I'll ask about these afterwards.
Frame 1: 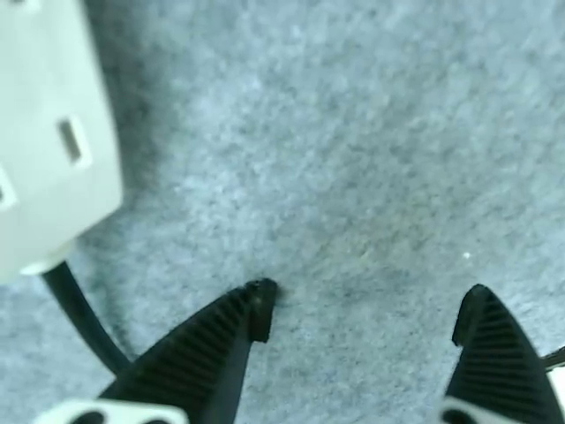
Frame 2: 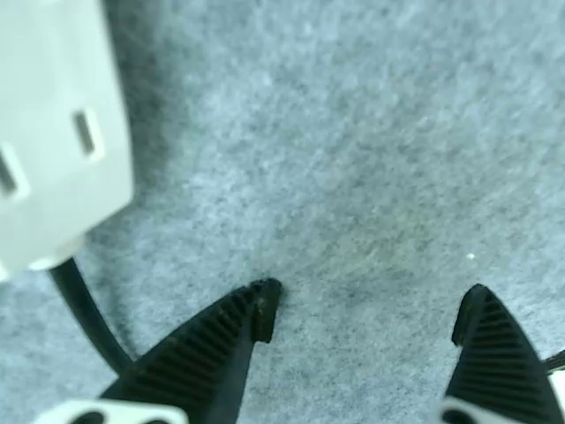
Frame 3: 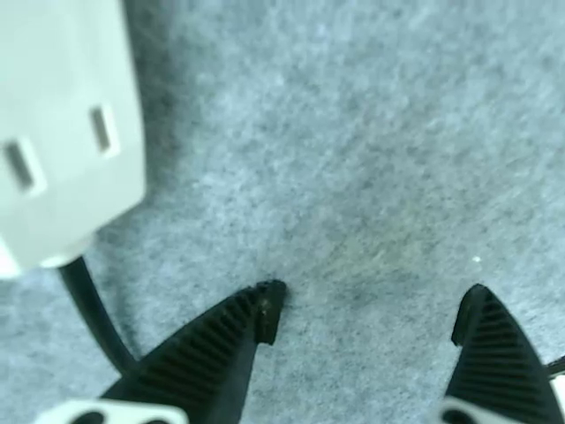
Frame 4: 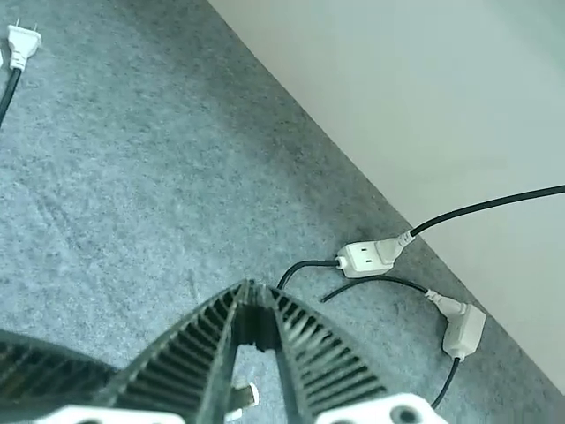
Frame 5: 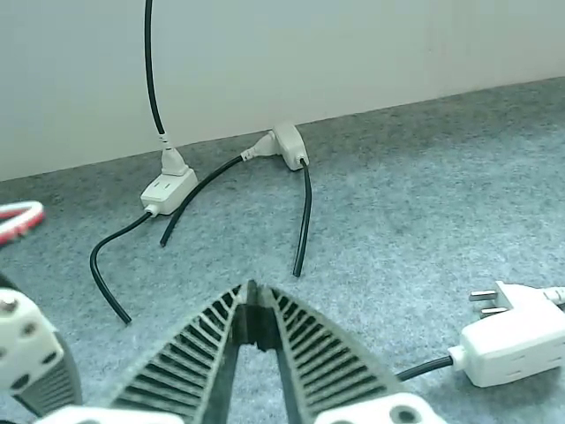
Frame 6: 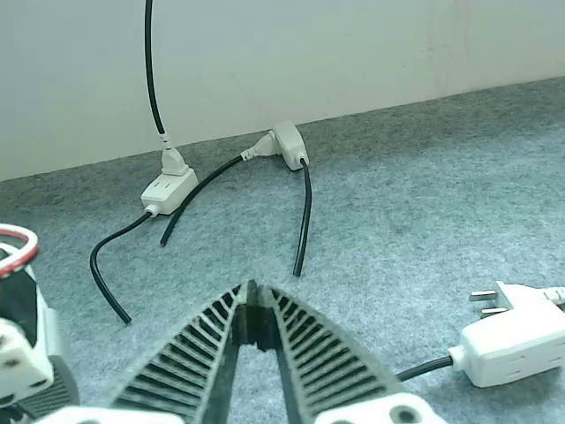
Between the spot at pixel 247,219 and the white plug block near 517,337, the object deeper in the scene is the spot at pixel 247,219.
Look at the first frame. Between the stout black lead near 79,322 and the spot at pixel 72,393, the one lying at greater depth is the spot at pixel 72,393.
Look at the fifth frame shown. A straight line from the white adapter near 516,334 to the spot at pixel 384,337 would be 0.066 m long.
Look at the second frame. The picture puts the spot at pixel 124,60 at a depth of 0.067 m.
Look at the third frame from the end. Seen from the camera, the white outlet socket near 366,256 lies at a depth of 0.346 m.
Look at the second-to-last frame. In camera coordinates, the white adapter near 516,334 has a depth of 0.186 m.
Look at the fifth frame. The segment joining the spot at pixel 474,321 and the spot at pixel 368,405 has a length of 0.174 m.
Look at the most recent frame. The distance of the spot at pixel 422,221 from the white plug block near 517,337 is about 0.121 m.
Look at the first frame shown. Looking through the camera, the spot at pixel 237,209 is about 0.091 m away.
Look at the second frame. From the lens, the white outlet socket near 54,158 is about 0.052 m away.
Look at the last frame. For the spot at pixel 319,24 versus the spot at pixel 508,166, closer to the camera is the spot at pixel 508,166.
